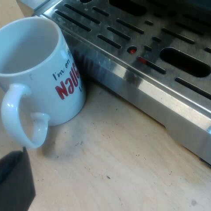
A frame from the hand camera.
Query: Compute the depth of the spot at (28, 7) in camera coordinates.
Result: Roughly 15.2 inches.
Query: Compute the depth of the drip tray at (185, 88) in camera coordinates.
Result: Roughly 9.6 inches.
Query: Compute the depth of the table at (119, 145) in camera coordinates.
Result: Roughly 11.4 inches.
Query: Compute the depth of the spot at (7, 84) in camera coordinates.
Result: Roughly 10.2 inches.
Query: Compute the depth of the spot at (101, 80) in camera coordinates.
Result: Roughly 12.3 inches.
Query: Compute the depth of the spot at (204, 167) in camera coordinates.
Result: Roughly 10.1 inches.
